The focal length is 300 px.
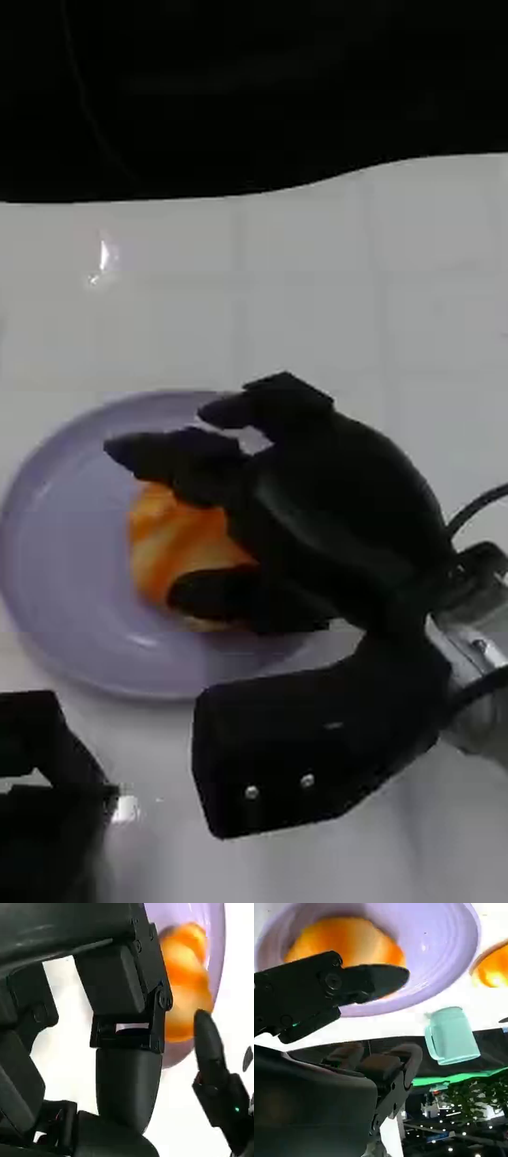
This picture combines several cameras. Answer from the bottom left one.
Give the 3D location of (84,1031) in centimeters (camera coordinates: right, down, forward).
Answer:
(-3.2, 0.1, 23.0)

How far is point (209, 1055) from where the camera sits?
0.204 m

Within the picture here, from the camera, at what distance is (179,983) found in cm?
23.9

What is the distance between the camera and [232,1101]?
0.683 feet

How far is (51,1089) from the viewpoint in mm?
217

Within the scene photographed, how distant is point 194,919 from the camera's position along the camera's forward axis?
0.296 metres

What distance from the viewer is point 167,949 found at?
24.0 cm

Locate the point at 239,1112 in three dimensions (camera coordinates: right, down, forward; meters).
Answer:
(0.077, 0.056, 0.207)

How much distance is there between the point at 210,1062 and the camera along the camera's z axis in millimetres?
205

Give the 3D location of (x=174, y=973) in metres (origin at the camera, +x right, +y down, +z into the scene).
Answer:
(0.038, -0.045, 0.238)

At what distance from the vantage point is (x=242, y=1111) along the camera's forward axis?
0.680ft

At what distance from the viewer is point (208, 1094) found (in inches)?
8.34
